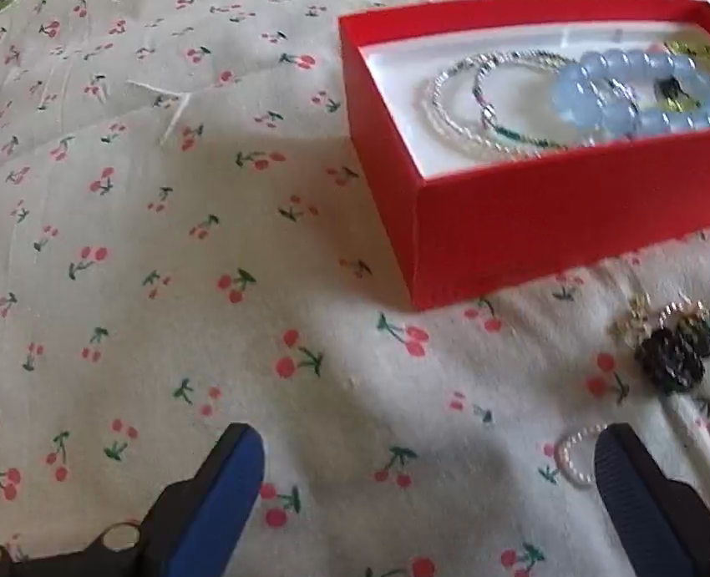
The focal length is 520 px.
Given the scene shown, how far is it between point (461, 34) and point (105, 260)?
0.158m

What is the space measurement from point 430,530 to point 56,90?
279 mm

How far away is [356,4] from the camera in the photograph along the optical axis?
25.5 cm

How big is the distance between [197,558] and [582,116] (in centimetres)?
16.2

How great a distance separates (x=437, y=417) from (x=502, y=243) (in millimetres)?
52

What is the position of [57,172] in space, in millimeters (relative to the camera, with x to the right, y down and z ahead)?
(-144, -55, 212)

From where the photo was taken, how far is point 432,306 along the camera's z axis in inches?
6.28

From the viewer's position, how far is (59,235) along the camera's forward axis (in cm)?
19.1

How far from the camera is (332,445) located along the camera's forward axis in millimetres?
135

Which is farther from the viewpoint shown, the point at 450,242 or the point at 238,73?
the point at 238,73

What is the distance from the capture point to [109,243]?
0.183 metres

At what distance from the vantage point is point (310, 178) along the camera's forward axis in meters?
0.188

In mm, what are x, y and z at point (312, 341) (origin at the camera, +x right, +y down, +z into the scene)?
(-12, 15, 149)

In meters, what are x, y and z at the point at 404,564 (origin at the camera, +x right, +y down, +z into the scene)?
(0.011, 0.070, 0.117)

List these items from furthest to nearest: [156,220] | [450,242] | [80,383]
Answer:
[156,220] → [80,383] → [450,242]

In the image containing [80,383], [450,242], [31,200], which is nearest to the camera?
[450,242]

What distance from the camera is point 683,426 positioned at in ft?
0.430

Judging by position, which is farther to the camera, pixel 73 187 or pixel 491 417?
pixel 73 187

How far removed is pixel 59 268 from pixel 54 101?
11.4 cm

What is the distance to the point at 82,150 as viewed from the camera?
21.7 centimetres

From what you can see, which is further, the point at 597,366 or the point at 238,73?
the point at 238,73

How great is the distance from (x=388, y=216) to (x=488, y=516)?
3.73 inches

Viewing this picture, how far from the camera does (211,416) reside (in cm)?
14.3
